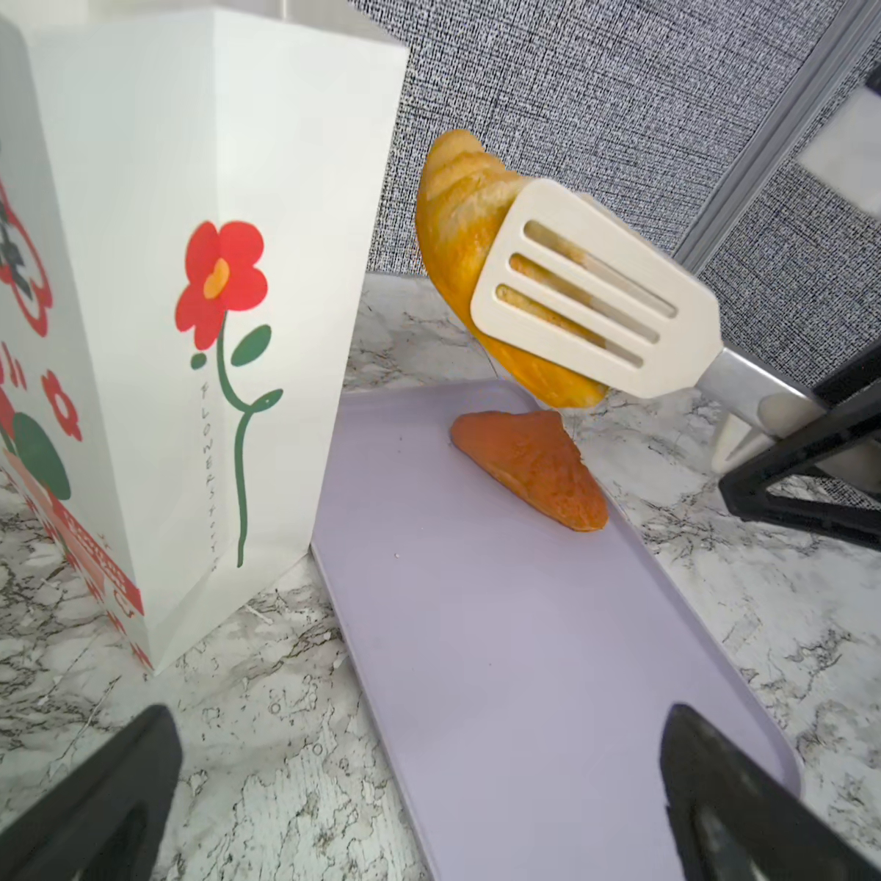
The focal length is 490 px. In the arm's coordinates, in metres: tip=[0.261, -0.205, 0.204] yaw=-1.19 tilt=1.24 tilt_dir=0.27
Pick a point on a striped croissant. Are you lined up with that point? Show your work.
Striped croissant: pixel (457, 229)
Going straight down, the gripper lands at: (281, 866)
Gap right in the picture ≈ 0.011 m
Gap up in the picture ≈ 0.153 m
Picture right, in the arm's axes = (cos(yaw), sin(yaw)) = (cos(-1.19), sin(-1.19)) = (0.372, -0.928)
Picture up, in the arm's axes = (-sin(yaw), cos(yaw)) = (0.928, 0.372)
Move = gap right × picture right + gap up × picture up = 0.011 × (0.372, -0.928) + 0.153 × (0.928, 0.372) = (0.146, 0.047) m
Goal = tip + move = (0.261, -0.205) + (0.146, 0.047) = (0.407, -0.158) m
Distance to move = √(0.146² + 0.047²) = 0.153 m
Lined up (within 0.02 m)? 0.153 ≥ 0.02, so no
